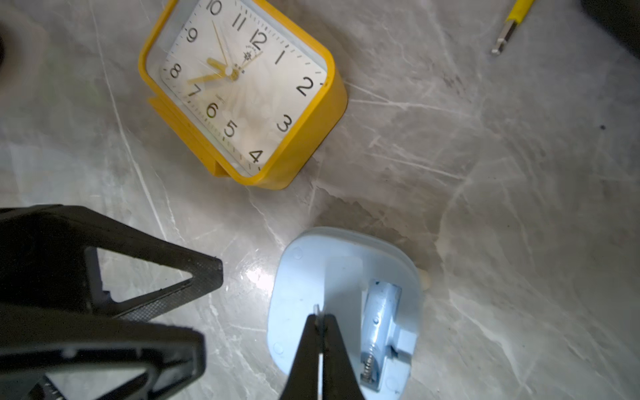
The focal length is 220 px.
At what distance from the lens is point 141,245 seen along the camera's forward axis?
4.32 inches

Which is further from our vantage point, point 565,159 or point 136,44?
point 136,44

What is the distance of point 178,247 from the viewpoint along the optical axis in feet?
0.386

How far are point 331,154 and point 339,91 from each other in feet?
0.142

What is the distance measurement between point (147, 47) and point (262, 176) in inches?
5.51

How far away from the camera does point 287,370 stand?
141 mm

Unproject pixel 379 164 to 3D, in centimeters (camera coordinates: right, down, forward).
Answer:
(4.5, -2.4, 16.6)

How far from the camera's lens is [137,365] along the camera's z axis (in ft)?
0.210

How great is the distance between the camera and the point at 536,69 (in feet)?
0.461

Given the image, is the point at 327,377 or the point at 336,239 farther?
the point at 336,239

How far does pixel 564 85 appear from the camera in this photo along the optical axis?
0.448ft

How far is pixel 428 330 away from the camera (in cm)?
15.5

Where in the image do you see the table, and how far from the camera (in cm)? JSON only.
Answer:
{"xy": [485, 207], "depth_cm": 14.7}

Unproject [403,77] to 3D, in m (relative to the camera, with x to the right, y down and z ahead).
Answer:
(0.061, -0.082, 0.162)

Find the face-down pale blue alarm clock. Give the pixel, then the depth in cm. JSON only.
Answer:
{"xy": [304, 277], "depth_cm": 13.9}

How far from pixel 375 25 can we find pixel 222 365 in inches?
11.43

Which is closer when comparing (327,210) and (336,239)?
(336,239)

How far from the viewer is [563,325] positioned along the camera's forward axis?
0.135m

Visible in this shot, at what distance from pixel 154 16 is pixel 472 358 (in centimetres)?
38.9
